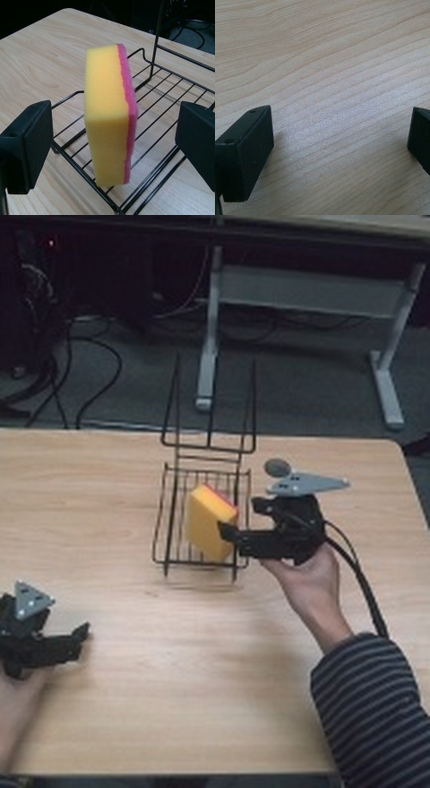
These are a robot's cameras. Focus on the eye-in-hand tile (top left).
> How far should the jaws open to grab the yellow sponge at (107,121), in centimetres? No need to be exact.
3
> Can you tell how far the yellow sponge at (107,121) is from the camera, in centimetres? No need to be exact.
10
